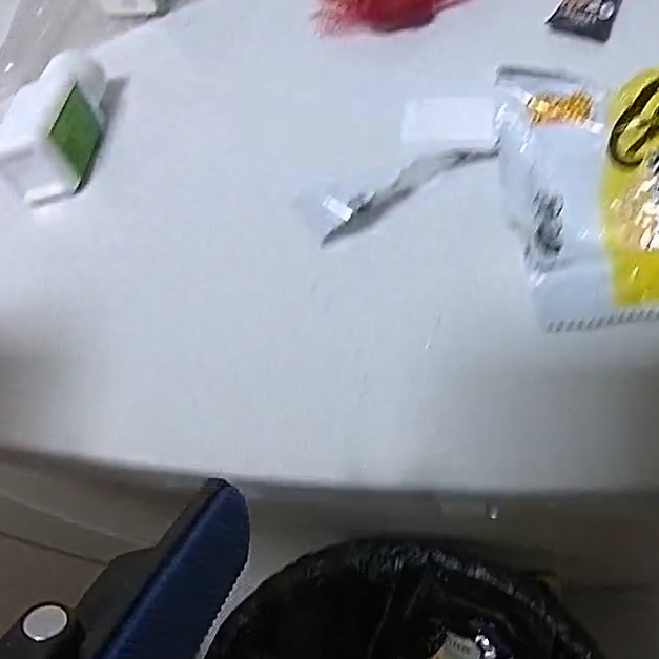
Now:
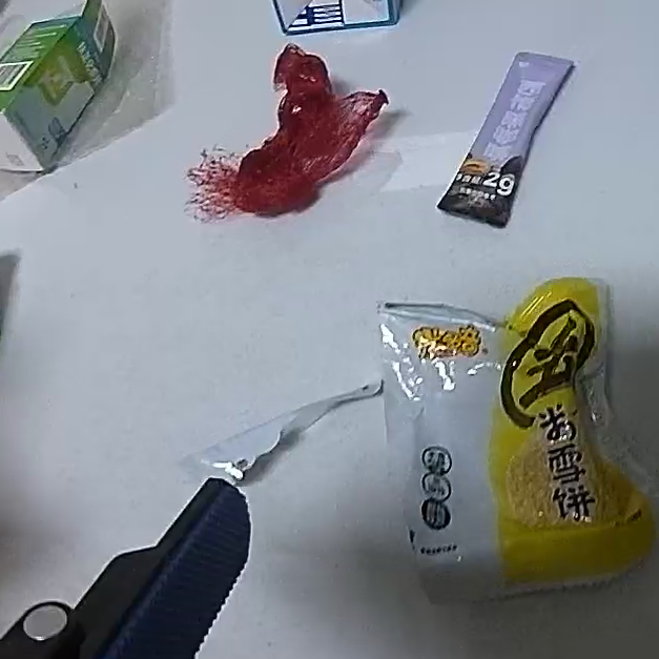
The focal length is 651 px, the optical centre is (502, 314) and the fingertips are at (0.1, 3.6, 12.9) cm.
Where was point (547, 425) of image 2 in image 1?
[653, 164]
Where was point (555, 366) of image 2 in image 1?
out of view
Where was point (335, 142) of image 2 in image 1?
out of view
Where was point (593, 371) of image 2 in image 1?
out of view
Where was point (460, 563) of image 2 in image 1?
[573, 282]
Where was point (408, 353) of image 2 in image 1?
[523, 115]
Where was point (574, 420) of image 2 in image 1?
out of view
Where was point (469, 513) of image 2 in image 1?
[581, 240]
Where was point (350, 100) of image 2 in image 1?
out of view
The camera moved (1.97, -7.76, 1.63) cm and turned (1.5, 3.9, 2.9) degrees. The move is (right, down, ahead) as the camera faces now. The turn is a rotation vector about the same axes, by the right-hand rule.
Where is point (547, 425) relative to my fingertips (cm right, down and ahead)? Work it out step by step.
Same point in image 1: (653, 164)
Lens distortion: small
Corrected for the turn = (653, 164) rotated by (-1.5, -3.9, -2.9) degrees = (599, 177)
Disparity in y = 177 - 425 = -248 px
Pixels from centre = 177 - 314 = -137 px
Depth = (focal length * move down - pixels from centre * move ahead) / disparity = (651 * (-7.76) - (-137) * 1.63) / (-248) = (-5051.76 - (-223.31)) / (-248) = -4828.45 / (-248) = 19.5 cm
Right of the camera = (x - centre x) * depth / focal length = (547 - 502) * 19.5 / 651 = 1.3 cm
Down from the camera = (y - centre y) * depth / focal length = (425 - 314) * 19.5 / 651 = 3.3 cm
From the fingertips = (right, down, depth) - fingertips = (1.3, 3.3, 19.5) - (0.1, 3.6, 12.9) = (1.2, -0.3, 6.6) cm
Between the fingers? no
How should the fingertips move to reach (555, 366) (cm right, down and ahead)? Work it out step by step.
Same point in image 1: out of view, so can't triangulate
Depth ~ 19.6 cm
Right of the camera = (x - centre x) * depth / focal length = (555 - 502) * 19.6 / 651 = 1.6 cm
Down from the camera = (y - centre y) * depth / focal length = (366 - 314) * 19.6 / 651 = 1.6 cm
From the fingertips = (right, down, depth) - fingertips = (1.6, 1.6, 19.6) - (0.1, 3.6, 12.9) = (1.5, -2.0, 6.7) cm
Between the fingers? no
